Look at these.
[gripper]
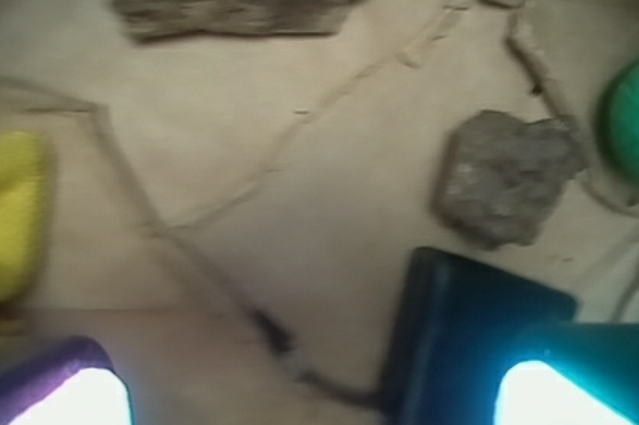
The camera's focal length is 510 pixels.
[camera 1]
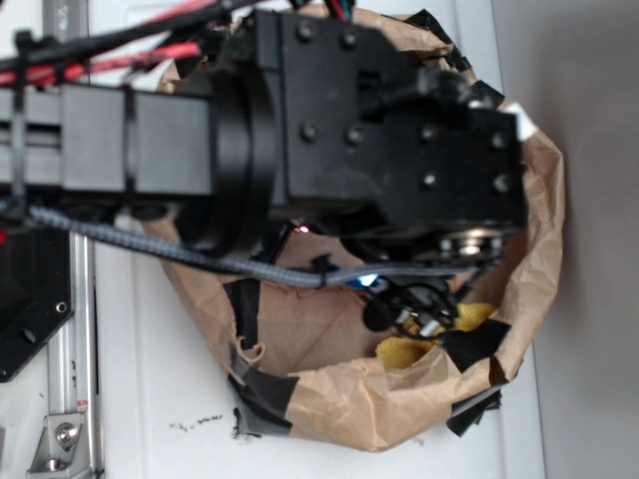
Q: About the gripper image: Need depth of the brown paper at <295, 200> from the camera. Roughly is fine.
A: 5 in from the camera.
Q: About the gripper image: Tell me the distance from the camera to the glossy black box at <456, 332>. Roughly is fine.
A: The glossy black box at <456, 332> sits about 5 in away.
